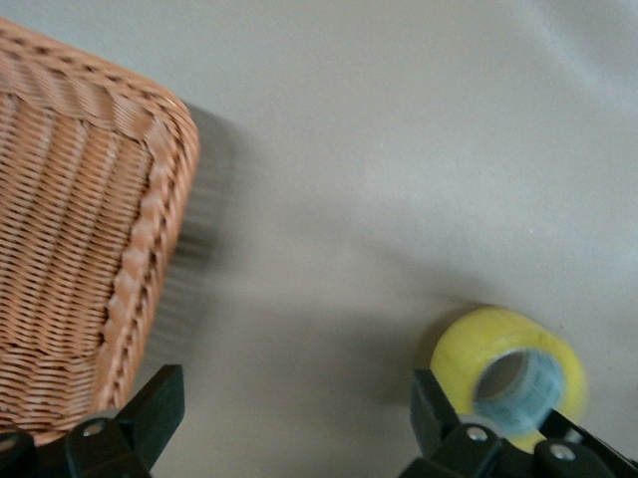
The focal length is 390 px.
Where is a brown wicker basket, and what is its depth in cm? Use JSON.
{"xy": [101, 144], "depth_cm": 26.3}
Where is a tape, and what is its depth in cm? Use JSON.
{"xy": [548, 380], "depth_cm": 32.8}
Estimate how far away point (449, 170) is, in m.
0.312
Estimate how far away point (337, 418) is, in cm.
34.3
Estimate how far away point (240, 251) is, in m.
0.298
